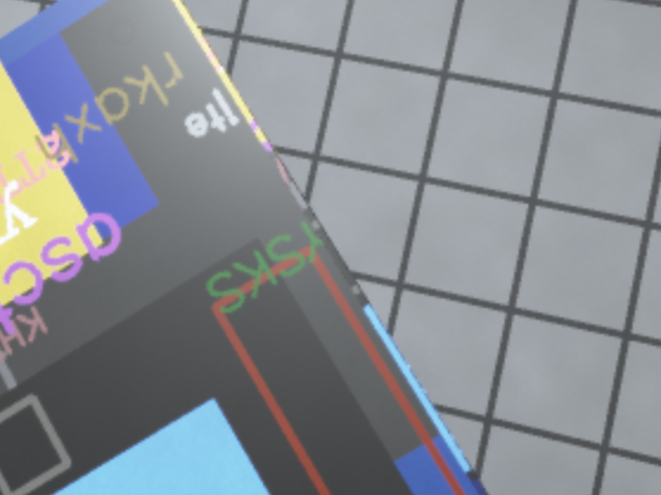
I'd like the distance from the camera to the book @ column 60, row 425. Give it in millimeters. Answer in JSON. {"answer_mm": 182}
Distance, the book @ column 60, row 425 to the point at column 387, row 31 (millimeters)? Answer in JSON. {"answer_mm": 90}
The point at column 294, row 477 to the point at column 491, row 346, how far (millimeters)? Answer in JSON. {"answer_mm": 44}
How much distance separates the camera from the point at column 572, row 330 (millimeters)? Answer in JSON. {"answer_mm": 200}
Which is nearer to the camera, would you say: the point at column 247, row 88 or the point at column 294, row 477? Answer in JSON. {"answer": "point at column 294, row 477"}
